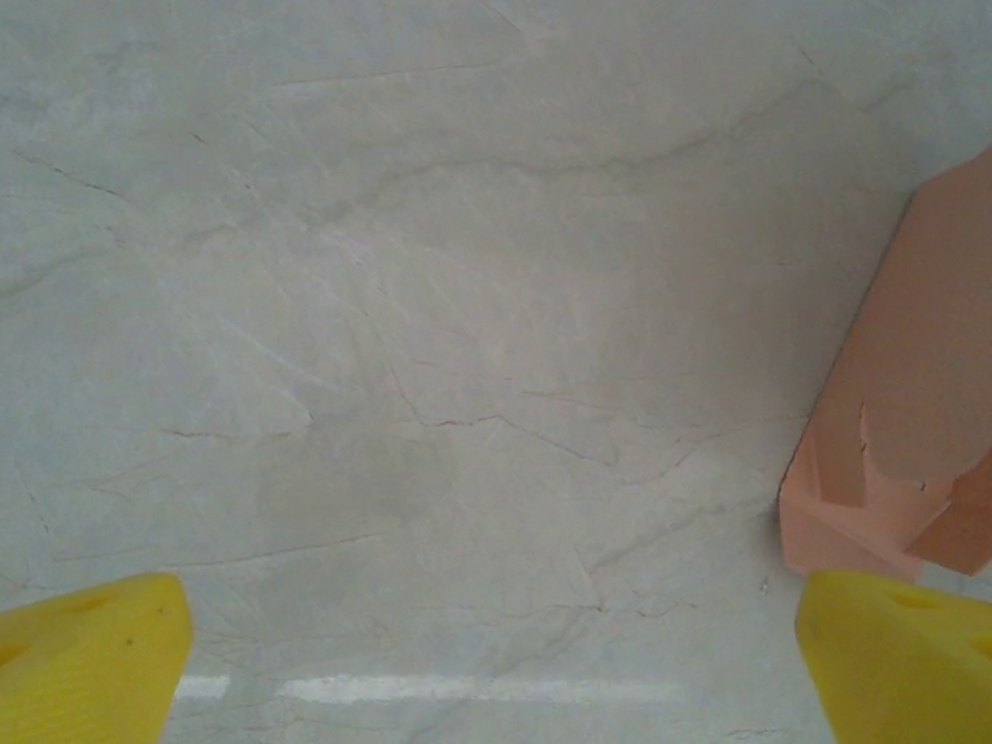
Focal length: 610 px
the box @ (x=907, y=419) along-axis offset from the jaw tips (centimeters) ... 15
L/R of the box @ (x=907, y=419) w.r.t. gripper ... right
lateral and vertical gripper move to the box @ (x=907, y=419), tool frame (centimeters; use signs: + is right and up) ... (18, -6)
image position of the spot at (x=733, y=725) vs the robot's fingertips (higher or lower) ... lower
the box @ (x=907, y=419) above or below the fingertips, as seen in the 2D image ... above
